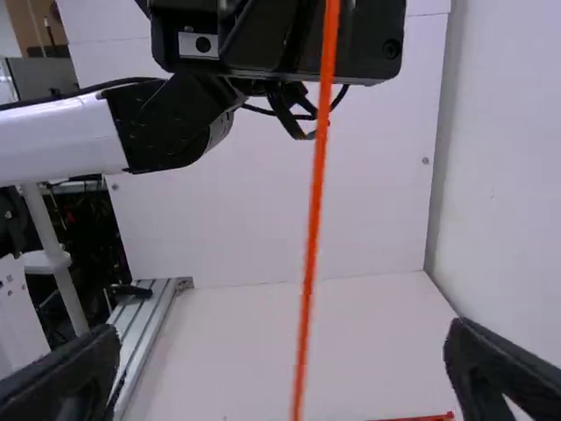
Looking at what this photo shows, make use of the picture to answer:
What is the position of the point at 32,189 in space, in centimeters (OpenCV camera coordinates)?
(-73.0, -7.5, 99.8)

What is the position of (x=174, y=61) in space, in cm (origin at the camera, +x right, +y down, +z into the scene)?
(-4.3, -6.2, 13.8)

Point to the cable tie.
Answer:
(314, 219)

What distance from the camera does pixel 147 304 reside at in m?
0.807

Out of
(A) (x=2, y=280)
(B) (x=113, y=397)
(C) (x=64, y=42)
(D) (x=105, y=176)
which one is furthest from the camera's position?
(C) (x=64, y=42)

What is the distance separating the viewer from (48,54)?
2.142 metres

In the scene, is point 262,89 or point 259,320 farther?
point 259,320

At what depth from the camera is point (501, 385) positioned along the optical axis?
0.072m

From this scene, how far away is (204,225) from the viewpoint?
846 millimetres

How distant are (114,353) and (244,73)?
0.107 metres

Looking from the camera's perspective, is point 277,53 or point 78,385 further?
point 277,53

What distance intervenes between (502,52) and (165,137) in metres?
0.621

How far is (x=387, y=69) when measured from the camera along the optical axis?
0.133 metres

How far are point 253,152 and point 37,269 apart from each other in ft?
2.608

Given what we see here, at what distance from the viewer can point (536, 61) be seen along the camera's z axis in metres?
0.512

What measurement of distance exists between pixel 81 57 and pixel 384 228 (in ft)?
2.522

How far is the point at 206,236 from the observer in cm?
85.7

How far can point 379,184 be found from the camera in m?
0.821
